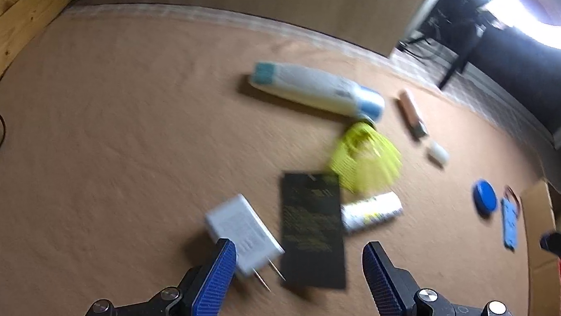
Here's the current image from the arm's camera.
Any idea how wide the black card seen at (313, 234) is? Measure in centimetres. Just the number. Answer: 4.8
Which has the larger depth value, the white charger seen at (232, 220) or the black card seen at (313, 234)? Answer: black card
